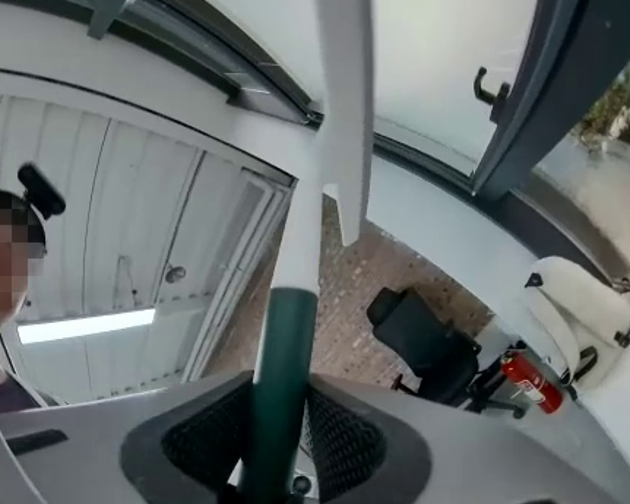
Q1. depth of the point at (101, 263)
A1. Roughly 1.34 metres.

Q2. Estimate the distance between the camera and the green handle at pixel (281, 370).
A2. Maybe 0.09 metres.

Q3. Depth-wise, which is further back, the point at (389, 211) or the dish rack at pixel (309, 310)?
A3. I can't find the dish rack in this picture.

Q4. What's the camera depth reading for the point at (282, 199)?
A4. It's about 2.18 metres away.

